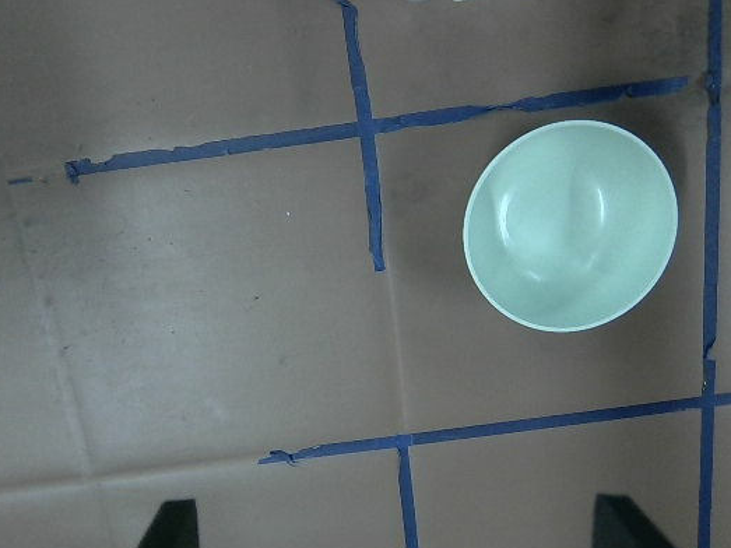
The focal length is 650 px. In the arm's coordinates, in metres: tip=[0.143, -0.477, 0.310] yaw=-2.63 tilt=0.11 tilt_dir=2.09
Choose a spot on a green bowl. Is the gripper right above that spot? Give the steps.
Green bowl: pixel (569, 235)
Spot straight below the gripper: (361, 272)
Gap right in the picture: about 0.147 m
Gap up in the picture: about 0.025 m
Picture right, in the arm's axes = (cos(yaw), sin(yaw)) = (cos(-2.63), sin(-2.63)) = (-0.872, -0.490)
Picture up, in the arm's axes = (-sin(yaw), cos(yaw)) = (0.490, -0.872)
Move = gap right * picture right + gap up * picture up = 0.147 * (-0.872, -0.490) + 0.025 * (0.490, -0.872) = (-0.116, -0.094) m
New position = tip + move = (0.143, -0.477) + (-0.116, -0.094) = (0.027, -0.571) m
Distance to move = sqrt((-0.116)^2 + (-0.094)^2) = 0.149 m
Lined up (within 0.02 m)? 0.149 >= 0.02, so no
